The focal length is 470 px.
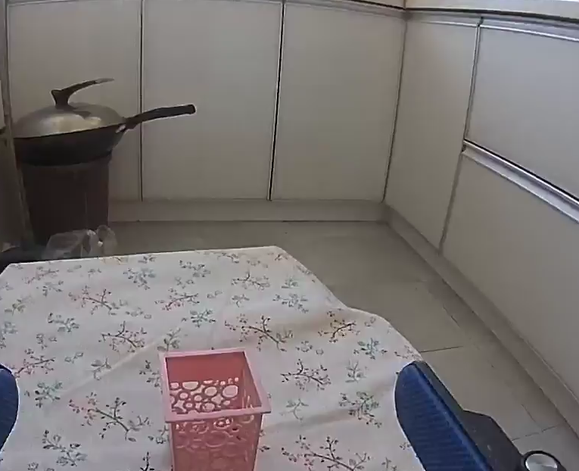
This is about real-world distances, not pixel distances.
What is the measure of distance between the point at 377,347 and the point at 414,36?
1.10m

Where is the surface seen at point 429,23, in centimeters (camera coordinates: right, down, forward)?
(43.5, -61.8, 124.1)

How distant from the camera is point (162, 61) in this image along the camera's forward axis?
48.87 inches

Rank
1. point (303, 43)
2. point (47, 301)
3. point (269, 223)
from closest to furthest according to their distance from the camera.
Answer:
point (47, 301), point (303, 43), point (269, 223)

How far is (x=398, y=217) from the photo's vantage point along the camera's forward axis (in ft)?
5.16

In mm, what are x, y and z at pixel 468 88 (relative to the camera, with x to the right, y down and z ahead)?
(475, -371, 1107)

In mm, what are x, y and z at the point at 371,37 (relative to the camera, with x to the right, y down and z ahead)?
(277, -614, 1363)

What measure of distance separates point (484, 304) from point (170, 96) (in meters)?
1.04

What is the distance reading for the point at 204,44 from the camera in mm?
1250

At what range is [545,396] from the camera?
89.0 cm

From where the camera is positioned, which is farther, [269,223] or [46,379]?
[269,223]

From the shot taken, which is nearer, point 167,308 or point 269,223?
point 167,308

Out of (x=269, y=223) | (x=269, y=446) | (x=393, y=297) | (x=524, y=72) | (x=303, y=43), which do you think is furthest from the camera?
(x=269, y=223)

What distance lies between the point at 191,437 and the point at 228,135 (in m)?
1.16

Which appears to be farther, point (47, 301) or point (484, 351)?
point (484, 351)

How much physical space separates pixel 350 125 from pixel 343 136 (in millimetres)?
42

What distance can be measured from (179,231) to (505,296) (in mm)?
957

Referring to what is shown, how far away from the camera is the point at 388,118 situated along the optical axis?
4.904 ft

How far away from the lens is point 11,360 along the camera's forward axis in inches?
17.97

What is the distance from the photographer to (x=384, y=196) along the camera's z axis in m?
1.62

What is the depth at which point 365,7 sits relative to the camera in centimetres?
131.7

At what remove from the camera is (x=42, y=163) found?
100.1cm

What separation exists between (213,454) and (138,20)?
1196mm
